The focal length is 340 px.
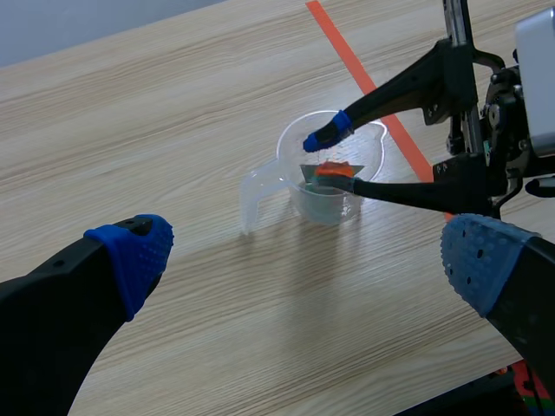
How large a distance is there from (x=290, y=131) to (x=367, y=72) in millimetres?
206

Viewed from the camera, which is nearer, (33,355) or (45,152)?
(33,355)

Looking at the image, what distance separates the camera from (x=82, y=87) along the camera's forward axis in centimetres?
47.9

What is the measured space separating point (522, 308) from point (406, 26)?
0.51 metres

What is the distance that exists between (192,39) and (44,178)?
28.5cm

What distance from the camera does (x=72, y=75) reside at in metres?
0.49

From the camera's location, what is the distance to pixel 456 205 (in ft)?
0.65

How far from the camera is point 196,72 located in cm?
47.4

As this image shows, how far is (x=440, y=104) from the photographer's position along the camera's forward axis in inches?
8.58

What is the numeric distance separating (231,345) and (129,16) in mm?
950

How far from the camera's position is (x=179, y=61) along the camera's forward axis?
1.599 feet

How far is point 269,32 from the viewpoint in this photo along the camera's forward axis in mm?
498

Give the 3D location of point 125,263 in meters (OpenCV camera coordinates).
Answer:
(-0.042, 0.013, 0.092)

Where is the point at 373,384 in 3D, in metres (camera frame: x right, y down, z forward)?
(0.081, 0.147, 0.294)

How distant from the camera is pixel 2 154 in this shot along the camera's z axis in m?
0.44

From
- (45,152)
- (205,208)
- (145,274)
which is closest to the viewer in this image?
(145,274)

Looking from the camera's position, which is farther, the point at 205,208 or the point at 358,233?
the point at 205,208
